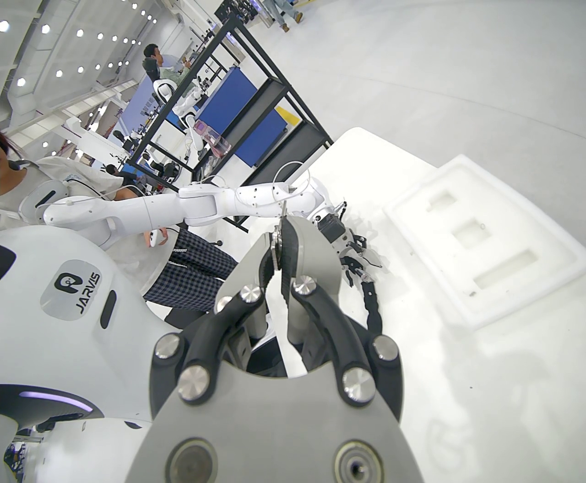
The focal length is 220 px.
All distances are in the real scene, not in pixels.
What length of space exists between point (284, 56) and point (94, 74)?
547.6 centimetres

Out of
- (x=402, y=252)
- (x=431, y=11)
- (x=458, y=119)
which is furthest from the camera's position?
(x=431, y=11)

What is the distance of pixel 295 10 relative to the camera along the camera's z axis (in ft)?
13.481

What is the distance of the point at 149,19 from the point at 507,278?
8.669m

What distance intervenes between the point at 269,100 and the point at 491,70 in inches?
57.41

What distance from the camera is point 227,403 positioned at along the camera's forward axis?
0.053 m

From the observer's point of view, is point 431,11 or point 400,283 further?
point 431,11

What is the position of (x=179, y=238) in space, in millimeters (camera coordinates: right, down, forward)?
(-525, 39, 1052)

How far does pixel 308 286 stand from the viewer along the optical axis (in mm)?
87

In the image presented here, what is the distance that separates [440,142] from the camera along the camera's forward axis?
128.3cm

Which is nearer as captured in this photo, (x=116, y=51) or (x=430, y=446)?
(x=430, y=446)

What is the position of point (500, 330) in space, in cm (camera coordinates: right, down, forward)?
(35.7, 16.6, 33.5)

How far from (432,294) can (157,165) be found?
17.887 ft

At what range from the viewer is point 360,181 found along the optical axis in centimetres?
68.0

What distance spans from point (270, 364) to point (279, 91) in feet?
4.437

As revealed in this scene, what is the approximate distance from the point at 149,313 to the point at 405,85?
2.243m

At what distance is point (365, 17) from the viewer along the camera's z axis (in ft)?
9.153

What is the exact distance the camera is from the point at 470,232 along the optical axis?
40.1 centimetres

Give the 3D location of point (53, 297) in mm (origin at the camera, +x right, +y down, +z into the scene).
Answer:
(-319, 91, 276)

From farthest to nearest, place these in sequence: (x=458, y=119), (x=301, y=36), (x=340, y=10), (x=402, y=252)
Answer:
1. (x=301, y=36)
2. (x=340, y=10)
3. (x=458, y=119)
4. (x=402, y=252)

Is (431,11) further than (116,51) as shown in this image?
No

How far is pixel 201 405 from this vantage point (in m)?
0.053

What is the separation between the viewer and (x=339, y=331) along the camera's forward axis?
7.1 centimetres
